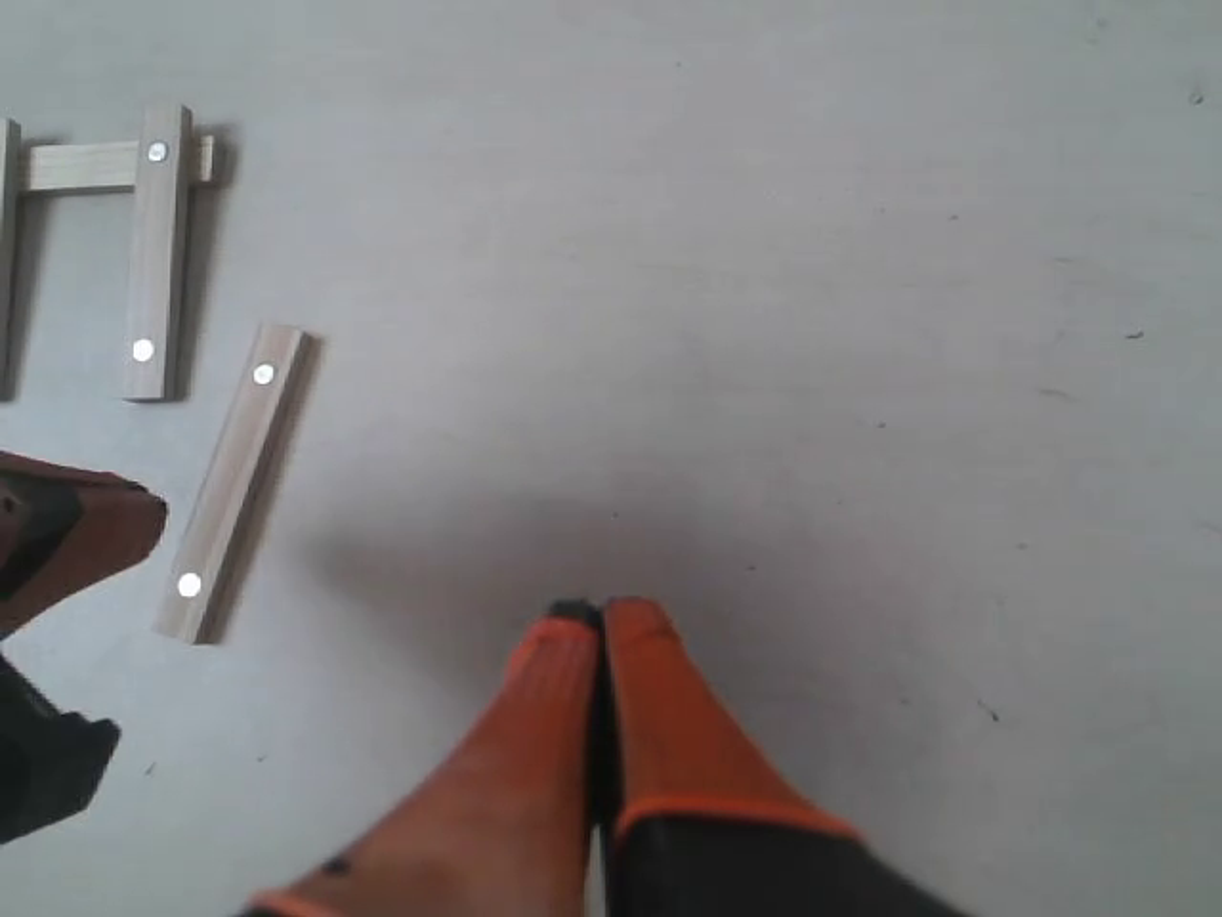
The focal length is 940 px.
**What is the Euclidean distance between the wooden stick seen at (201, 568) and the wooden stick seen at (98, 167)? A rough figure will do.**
~6 inches

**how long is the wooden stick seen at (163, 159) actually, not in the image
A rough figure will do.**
around 4 inches

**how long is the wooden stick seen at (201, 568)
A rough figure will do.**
4 inches end to end.

